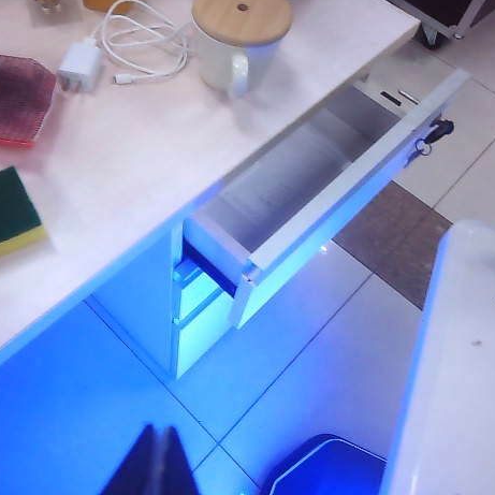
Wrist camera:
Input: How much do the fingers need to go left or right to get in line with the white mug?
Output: 0.030 meters right
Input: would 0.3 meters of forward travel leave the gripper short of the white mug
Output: Yes
